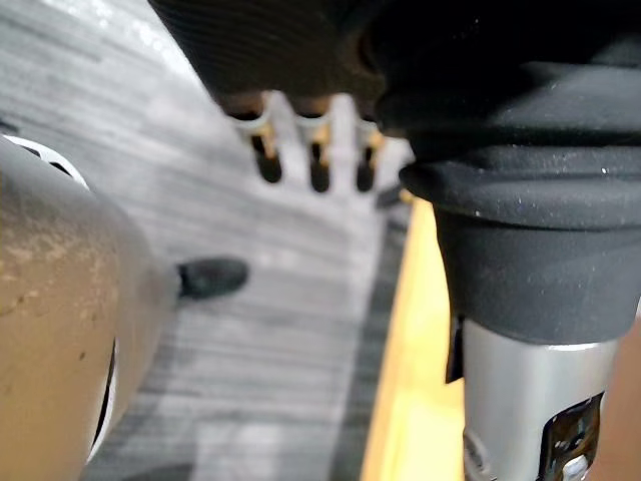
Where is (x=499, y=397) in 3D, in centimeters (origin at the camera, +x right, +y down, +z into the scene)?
(3.6, 3.1, 6.4)

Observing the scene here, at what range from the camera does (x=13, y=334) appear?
82 millimetres

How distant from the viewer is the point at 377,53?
0.065m

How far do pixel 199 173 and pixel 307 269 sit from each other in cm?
24.7

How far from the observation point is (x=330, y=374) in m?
0.567

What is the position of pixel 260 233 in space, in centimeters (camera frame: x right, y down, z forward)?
(-12.3, -3.1, 53.5)

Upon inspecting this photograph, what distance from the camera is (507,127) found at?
0.047 m

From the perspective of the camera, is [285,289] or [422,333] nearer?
[422,333]

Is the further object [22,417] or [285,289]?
[285,289]

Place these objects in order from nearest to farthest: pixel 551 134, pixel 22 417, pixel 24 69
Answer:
pixel 551 134, pixel 22 417, pixel 24 69

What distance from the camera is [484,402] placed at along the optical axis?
0.067 metres

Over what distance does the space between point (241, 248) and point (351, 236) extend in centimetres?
21.6

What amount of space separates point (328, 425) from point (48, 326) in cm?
55.6

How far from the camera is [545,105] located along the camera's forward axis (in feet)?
0.146

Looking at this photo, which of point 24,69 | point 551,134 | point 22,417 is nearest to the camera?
point 551,134

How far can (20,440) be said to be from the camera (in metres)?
0.085

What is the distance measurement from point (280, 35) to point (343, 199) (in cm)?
53.8

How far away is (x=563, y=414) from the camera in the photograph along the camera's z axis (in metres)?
0.063

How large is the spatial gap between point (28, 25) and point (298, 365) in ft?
2.175

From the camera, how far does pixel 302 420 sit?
538mm

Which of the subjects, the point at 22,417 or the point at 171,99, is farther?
the point at 171,99

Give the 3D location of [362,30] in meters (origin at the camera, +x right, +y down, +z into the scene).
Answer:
(0.007, -0.046, 0.063)

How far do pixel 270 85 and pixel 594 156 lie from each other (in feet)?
0.301
